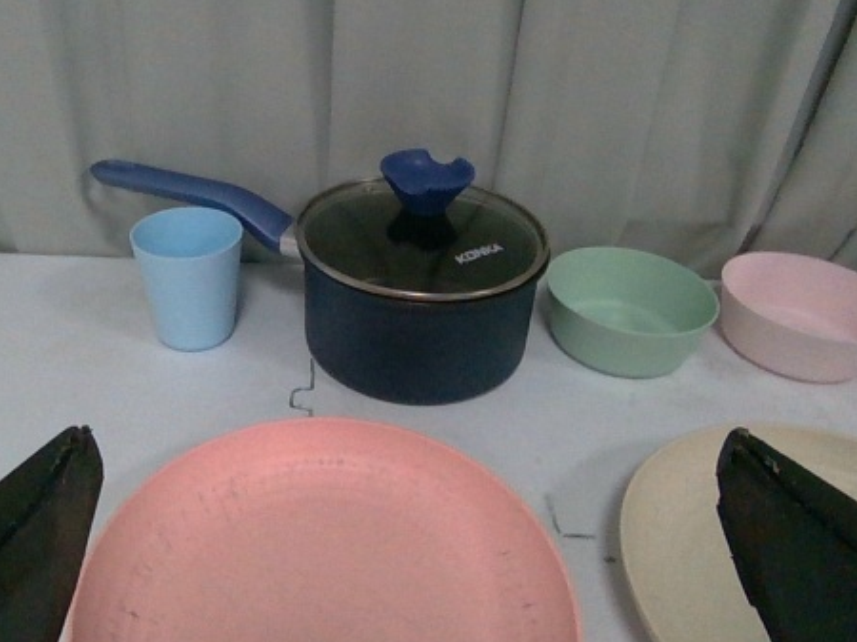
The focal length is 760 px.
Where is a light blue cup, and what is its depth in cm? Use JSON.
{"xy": [185, 267], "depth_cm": 50.1}
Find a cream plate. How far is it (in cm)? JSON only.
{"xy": [669, 482], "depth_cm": 42.5}
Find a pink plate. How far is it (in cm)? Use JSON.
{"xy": [313, 568], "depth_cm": 38.9}
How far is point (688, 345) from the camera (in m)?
0.52
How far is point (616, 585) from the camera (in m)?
0.39
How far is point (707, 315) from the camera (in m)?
0.53
